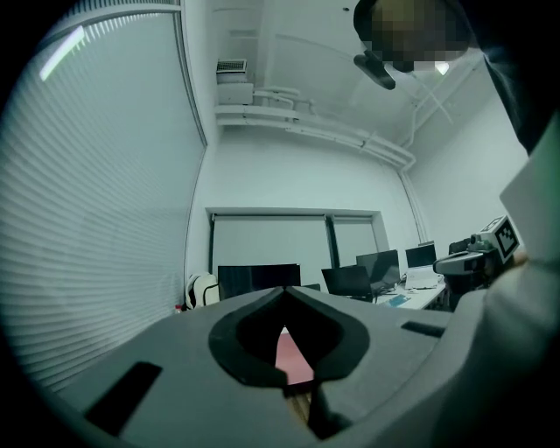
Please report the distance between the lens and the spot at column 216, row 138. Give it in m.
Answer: 1.36 m.
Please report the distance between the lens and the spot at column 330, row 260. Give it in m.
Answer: 1.42 m.
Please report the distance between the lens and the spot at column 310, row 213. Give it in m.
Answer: 1.53 m.
